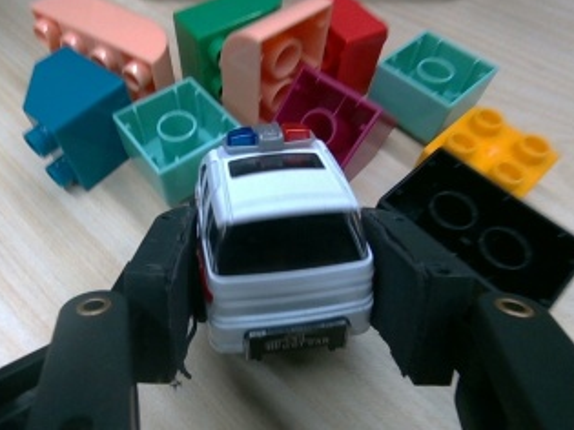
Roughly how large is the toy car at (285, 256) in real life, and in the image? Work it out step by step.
Actual span ≈ 4.8 cm
Edge pixels: (269, 124), (297, 348)
Span in the image = √((297 - 269)² + (348 - 124)²) = 226 px
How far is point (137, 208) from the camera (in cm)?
13.9
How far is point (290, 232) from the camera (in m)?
0.073
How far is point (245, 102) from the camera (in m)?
0.142
